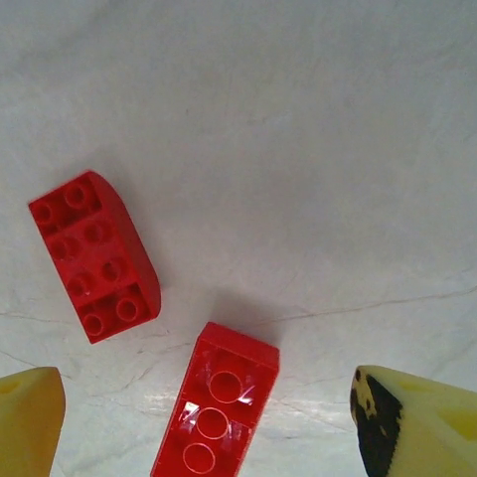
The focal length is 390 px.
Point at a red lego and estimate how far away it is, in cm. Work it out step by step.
Location: (103, 267)
Edges: (59, 273), (138, 236)
Size in pixels = √((138 - 59)² + (273 - 236)²) = 87 px
True size ≈ 3.5 cm
Distance from the camera = focal length × true size / size in pixels = 390 × 3.5 / 87 = 15.7 cm
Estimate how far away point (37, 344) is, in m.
0.186
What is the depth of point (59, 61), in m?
0.169
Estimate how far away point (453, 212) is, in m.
0.143
